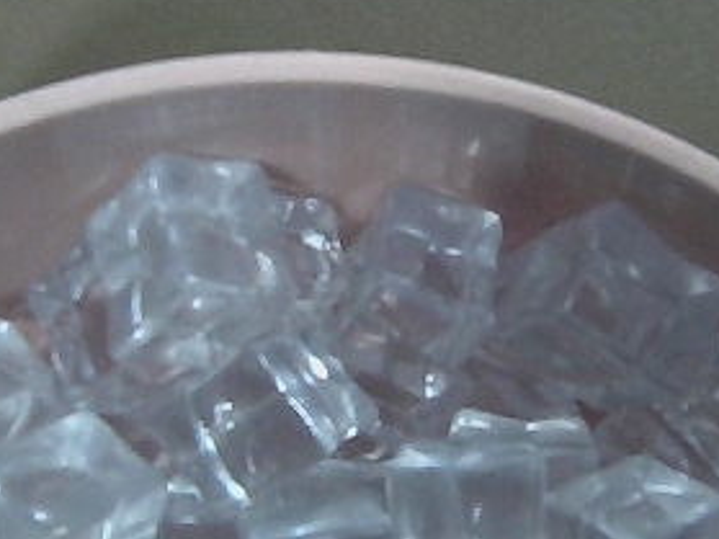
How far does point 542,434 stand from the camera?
18.6cm

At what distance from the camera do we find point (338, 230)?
18.6 centimetres

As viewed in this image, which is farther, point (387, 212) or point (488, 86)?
point (387, 212)

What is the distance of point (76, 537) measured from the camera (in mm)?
181

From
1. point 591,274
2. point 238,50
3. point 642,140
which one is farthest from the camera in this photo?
point 238,50

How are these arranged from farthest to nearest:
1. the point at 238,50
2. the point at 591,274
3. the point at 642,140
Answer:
the point at 238,50 > the point at 591,274 > the point at 642,140

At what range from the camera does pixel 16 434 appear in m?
0.185

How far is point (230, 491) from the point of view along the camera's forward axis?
187 mm

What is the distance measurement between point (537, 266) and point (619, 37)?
74 mm

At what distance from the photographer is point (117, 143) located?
15.5 centimetres

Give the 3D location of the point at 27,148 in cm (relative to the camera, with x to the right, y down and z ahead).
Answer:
(-3.9, -1.5, 14.5)

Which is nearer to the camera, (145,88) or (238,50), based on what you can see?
(145,88)

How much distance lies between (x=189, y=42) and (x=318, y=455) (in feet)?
0.302

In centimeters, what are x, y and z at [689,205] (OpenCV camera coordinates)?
(4.2, -0.8, 14.8)

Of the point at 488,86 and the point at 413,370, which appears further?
the point at 413,370

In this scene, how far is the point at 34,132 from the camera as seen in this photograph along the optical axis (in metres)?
0.140

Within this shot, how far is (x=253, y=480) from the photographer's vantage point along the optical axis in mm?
186

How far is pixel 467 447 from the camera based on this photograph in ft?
0.597

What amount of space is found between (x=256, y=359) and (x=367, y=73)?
0.059 m

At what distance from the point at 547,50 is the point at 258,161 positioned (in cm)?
8.1

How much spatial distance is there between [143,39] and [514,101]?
118 mm

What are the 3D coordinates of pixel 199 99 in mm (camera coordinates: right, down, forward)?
(-19, -20, 142)

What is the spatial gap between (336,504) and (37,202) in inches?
2.43
